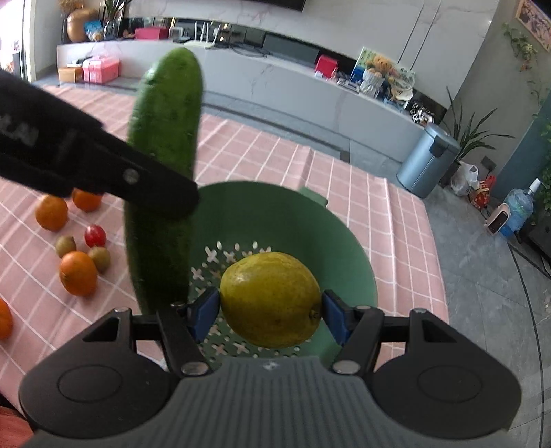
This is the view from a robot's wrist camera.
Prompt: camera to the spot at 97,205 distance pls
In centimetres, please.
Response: Looks like 26 centimeters.

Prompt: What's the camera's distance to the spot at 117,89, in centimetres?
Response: That's 133 centimeters.

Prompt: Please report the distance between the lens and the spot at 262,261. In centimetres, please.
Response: Depth: 13 centimeters.

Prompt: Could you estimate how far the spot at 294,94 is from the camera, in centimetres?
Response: 140 centimeters, roughly.

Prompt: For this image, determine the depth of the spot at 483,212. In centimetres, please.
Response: About 152 centimeters from the camera.

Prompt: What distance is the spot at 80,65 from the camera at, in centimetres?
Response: About 128 centimeters.

